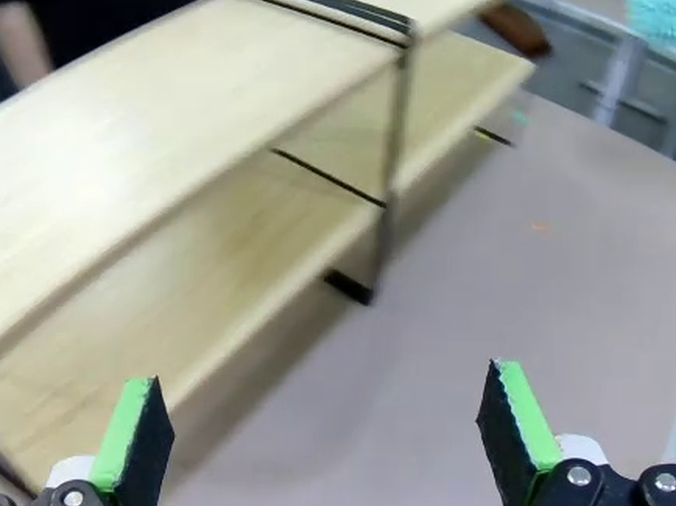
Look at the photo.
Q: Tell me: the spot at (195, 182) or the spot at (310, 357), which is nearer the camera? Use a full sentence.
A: Of the two, the spot at (195, 182) and the spot at (310, 357), the one nearest the camera is the spot at (195, 182).
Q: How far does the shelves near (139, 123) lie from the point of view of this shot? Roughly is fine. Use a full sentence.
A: In camera coordinates, the shelves near (139, 123) has a depth of 346 mm.
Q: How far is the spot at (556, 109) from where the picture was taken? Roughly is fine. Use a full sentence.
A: The z-distance from the camera to the spot at (556, 109) is 977 mm.
